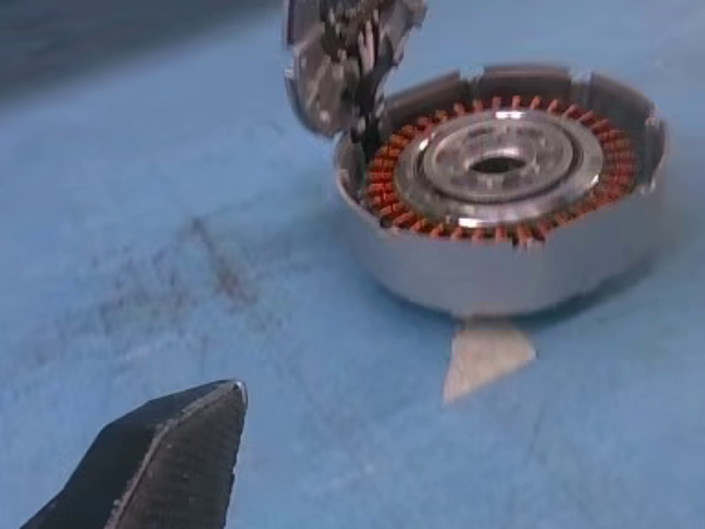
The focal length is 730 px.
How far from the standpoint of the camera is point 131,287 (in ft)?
0.813

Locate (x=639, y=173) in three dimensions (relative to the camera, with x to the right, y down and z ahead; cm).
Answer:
(8.0, -2.5, 20.0)

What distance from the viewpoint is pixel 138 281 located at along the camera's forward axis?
24.9cm

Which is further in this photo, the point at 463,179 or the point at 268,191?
the point at 268,191

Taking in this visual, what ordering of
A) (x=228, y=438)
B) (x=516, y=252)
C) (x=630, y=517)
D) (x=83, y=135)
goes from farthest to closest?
(x=83, y=135)
(x=516, y=252)
(x=630, y=517)
(x=228, y=438)

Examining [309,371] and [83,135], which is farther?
[83,135]

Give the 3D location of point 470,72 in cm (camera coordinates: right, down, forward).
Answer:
(5.3, -8.4, 32.4)

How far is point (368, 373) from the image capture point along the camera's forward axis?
194 mm

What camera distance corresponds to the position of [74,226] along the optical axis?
0.938 ft

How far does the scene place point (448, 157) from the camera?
0.714 ft

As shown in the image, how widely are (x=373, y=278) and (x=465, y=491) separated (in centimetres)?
7.0

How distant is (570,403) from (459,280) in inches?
1.64

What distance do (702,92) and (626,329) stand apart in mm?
139

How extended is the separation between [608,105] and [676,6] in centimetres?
16.2

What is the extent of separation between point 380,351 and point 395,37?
101 millimetres

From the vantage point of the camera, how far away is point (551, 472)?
159mm

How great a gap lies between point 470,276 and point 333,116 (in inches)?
2.50

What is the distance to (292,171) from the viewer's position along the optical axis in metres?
0.283

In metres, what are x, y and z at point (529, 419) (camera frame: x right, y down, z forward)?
(0.043, 0.038, 0.172)

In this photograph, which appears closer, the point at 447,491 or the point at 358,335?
the point at 447,491

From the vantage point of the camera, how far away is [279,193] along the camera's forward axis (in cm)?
27.3

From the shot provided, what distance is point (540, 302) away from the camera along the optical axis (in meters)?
0.186

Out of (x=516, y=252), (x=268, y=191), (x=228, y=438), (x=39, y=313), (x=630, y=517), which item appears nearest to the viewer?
(x=228, y=438)
